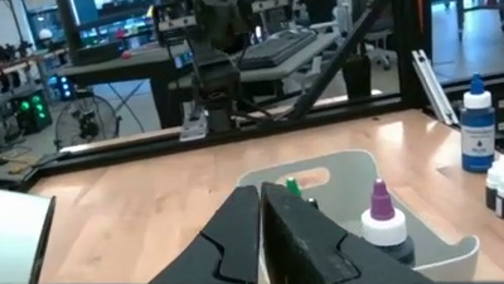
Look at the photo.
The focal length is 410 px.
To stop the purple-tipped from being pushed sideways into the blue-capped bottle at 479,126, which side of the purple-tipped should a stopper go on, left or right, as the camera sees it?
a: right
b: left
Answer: a: right
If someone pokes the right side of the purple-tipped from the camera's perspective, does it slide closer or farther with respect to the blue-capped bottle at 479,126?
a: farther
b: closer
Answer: a: farther
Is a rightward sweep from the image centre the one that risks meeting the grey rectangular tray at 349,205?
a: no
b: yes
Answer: b: yes
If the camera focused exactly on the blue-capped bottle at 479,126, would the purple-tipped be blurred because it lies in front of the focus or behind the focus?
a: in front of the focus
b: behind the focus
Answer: a: in front of the focus
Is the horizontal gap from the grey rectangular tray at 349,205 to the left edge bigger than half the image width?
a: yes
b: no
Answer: a: yes
